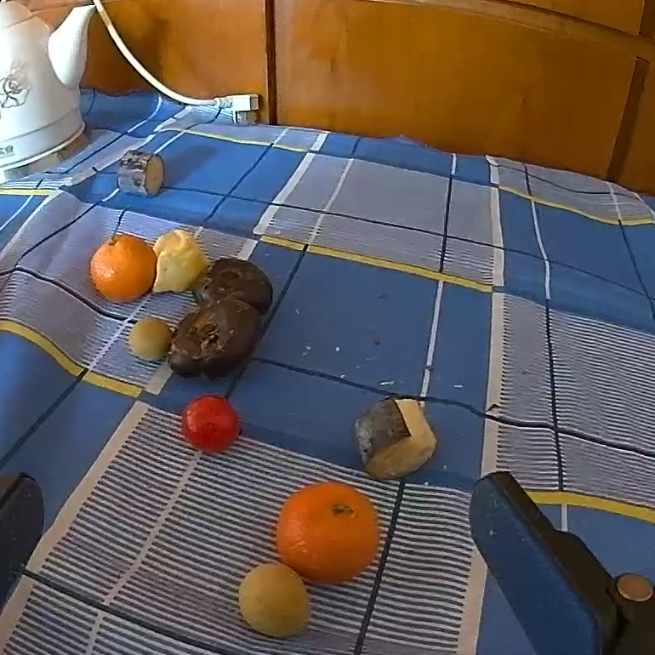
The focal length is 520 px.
Accounting for perspective, the smaller of the small red fruit near (x=212, y=425) and the large orange near (x=325, y=526) is the small red fruit.
To reach the small tan fruit near (x=273, y=598), the blue checked cloth near (x=566, y=344) would have to move horizontally in the image, toward the left.
versus the blue checked cloth near (x=566, y=344), the small tan fruit near (x=273, y=598) in camera depth: closer
Since the small red fruit near (x=212, y=425) won't move, the blue checked cloth near (x=566, y=344) must go to the left in the image to meet it.
For the large orange near (x=325, y=526) to get to the small red fruit near (x=212, y=425), it must be dragged across the image to the left.
In this shot, the vertical image direction of the small tan fruit near (x=273, y=598) with respect to the blue checked cloth near (x=566, y=344) is down.
Pushing the large orange near (x=325, y=526) to the blue checked cloth near (x=566, y=344) moves it, in depth from the camera, farther
The way the large orange near (x=325, y=526) must go, vertically in the frame, to land at the blue checked cloth near (x=566, y=344) is up.
